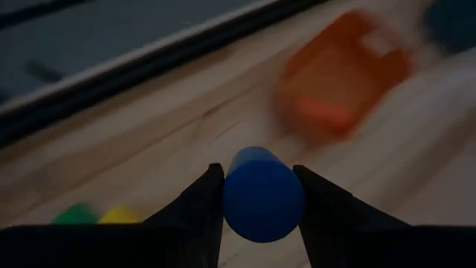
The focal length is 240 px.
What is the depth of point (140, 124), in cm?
24.2
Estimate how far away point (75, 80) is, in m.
0.235
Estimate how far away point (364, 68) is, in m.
0.302
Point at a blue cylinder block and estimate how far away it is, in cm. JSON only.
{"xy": [262, 193], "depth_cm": 8.3}
